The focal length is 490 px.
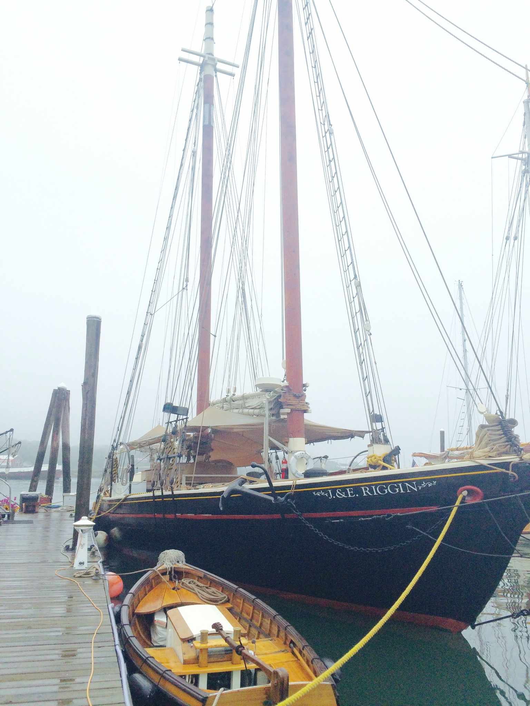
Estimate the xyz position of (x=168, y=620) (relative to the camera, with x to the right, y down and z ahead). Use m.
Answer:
(-1.25, 3.46, 6.35)

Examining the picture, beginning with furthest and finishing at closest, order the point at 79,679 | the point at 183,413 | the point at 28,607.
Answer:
the point at 183,413, the point at 28,607, the point at 79,679

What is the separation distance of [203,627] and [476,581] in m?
4.52

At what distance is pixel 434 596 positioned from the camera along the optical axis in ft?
26.5

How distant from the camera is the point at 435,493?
7.68 meters

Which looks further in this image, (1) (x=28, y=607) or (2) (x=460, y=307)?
(2) (x=460, y=307)

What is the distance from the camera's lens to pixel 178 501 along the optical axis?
11406mm

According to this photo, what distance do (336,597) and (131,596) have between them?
12.6 ft

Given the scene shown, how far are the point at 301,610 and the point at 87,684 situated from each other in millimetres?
5990

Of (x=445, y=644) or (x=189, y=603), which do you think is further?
(x=445, y=644)

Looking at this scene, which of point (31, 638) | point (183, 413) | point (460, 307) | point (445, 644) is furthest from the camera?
point (460, 307)

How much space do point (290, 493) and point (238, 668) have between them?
3.92 m

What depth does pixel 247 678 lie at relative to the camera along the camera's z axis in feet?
16.8

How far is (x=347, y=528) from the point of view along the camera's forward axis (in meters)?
8.38

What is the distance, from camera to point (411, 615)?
8359 mm

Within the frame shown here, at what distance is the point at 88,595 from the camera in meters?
6.98

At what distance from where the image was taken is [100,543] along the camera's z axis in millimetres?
18062

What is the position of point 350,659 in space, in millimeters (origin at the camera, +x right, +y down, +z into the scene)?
(1347, 4837, 7766)

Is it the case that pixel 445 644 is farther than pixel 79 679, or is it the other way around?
pixel 445 644

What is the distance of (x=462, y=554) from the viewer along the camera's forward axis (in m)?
7.71

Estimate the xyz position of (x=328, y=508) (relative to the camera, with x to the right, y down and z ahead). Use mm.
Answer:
(1103, 2706, 8531)

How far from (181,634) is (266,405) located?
5.82m

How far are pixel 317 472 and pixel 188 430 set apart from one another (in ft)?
17.3
